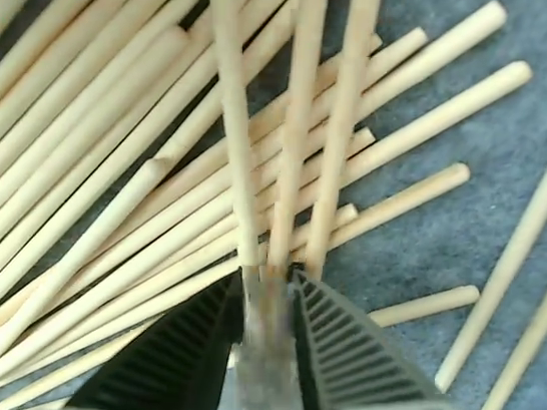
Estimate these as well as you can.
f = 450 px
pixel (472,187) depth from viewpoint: 5 inches
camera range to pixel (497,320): 6 inches
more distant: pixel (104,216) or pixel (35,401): pixel (35,401)
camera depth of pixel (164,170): 5 inches
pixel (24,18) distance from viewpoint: 4 inches
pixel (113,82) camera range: 4 inches
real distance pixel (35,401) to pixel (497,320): 7 inches
